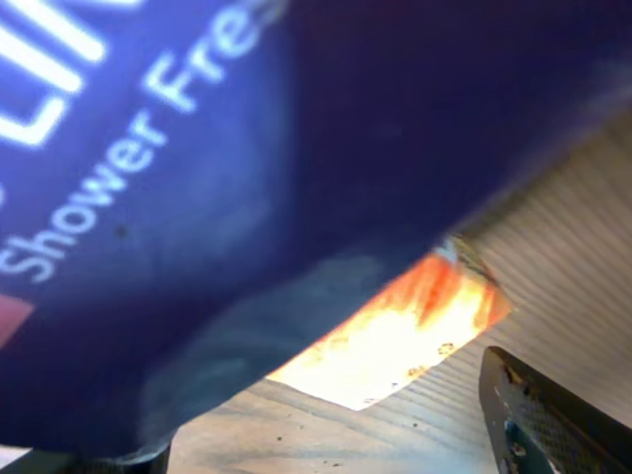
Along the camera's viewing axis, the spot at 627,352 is 19.1cm out.
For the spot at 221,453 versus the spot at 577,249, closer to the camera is the spot at 577,249.
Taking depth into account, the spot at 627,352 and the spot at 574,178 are 12.2cm apart.
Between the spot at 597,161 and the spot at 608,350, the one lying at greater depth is the spot at 608,350.
